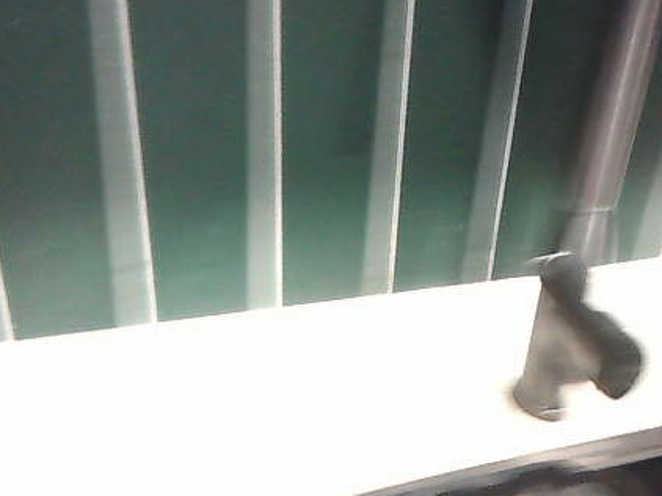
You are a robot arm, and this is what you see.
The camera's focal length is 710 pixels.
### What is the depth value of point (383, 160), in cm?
44.8 cm

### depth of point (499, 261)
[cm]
50.7 cm

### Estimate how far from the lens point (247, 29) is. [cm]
39.4 cm

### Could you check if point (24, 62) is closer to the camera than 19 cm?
no

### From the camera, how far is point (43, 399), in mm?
427 mm

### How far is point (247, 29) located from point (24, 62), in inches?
4.4 in

